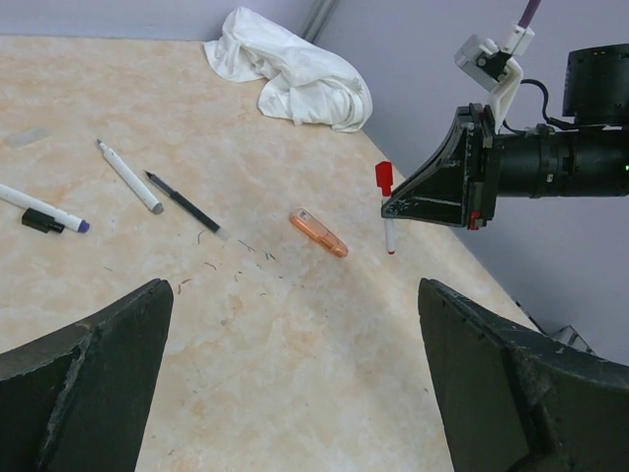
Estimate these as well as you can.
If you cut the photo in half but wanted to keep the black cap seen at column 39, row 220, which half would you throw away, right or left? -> right
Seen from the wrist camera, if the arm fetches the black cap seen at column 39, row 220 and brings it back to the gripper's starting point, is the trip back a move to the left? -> no
